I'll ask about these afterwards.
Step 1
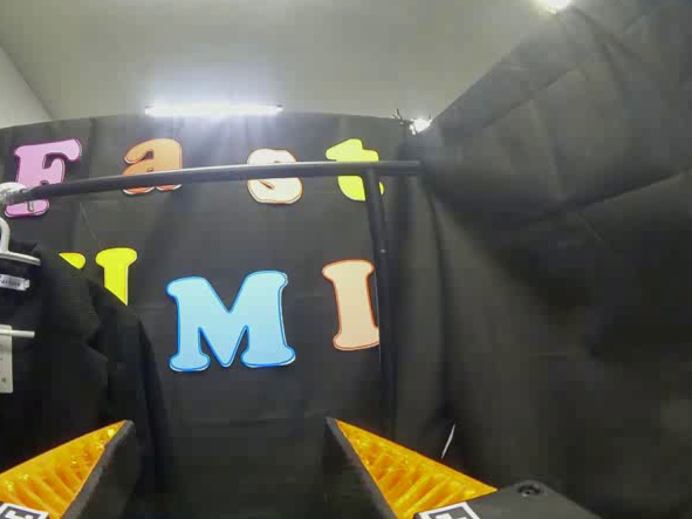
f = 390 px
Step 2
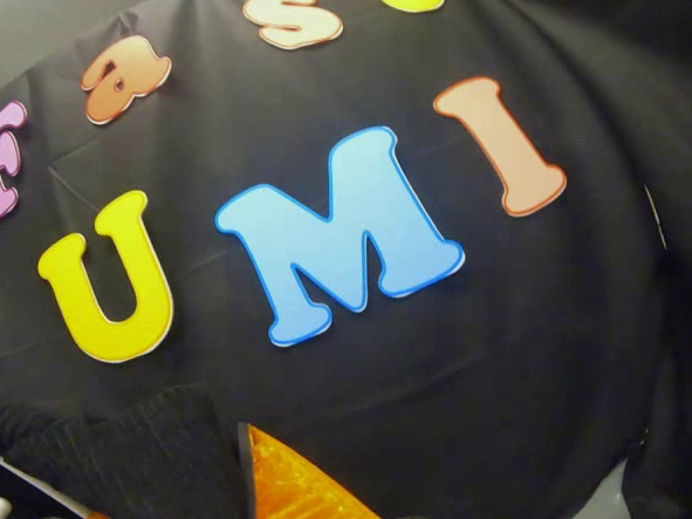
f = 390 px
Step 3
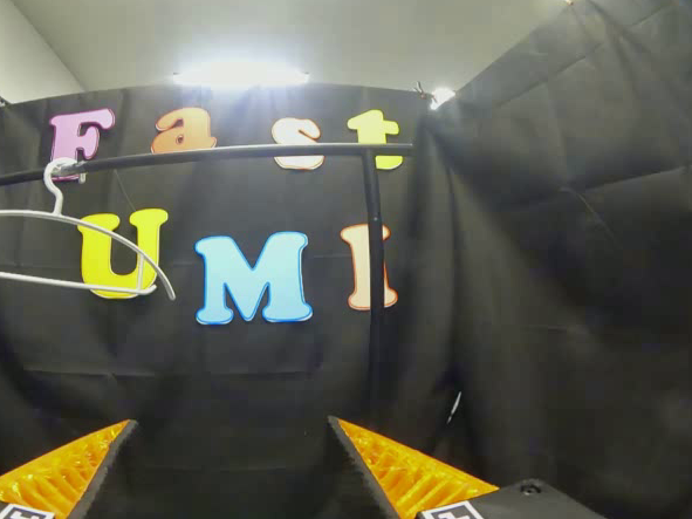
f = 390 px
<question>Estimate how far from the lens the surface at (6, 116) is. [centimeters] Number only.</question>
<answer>91.9</answer>
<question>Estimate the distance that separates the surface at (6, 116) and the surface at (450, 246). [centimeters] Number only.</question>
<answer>178.3</answer>
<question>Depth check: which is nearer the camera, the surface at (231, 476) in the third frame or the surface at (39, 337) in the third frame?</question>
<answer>surface at (39, 337) in the third frame</answer>
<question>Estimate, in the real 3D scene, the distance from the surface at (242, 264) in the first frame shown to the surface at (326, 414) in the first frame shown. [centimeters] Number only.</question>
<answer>53.4</answer>
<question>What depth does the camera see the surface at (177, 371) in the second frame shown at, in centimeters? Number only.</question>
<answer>52.6</answer>
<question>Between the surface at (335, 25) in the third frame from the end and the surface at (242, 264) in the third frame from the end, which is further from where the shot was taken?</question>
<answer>surface at (335, 25) in the third frame from the end</answer>
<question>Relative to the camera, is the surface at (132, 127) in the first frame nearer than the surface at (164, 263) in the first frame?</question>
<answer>Nope.</answer>
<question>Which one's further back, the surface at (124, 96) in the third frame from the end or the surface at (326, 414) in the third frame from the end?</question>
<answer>surface at (124, 96) in the third frame from the end</answer>
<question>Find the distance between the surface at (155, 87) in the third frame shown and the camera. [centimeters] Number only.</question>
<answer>116.5</answer>
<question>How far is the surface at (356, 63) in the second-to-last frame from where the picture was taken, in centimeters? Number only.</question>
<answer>61.6</answer>
